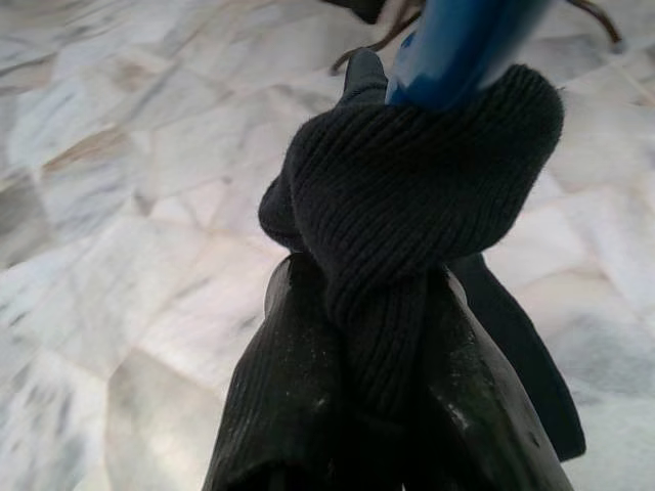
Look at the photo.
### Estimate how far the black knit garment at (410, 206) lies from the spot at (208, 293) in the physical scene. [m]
I get 0.875 m.

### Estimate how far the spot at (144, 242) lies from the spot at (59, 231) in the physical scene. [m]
I get 0.266 m.

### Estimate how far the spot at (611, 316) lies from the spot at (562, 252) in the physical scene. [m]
I get 0.144 m.

